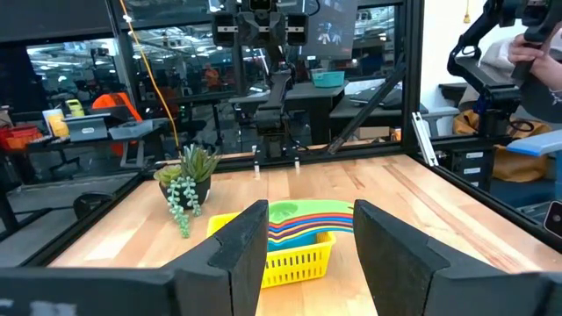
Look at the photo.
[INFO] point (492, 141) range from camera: 78 cm
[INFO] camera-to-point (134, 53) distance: 332 cm
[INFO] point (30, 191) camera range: 318 cm
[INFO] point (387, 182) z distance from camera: 62 cm
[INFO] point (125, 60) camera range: 326 cm
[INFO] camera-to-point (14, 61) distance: 310 cm
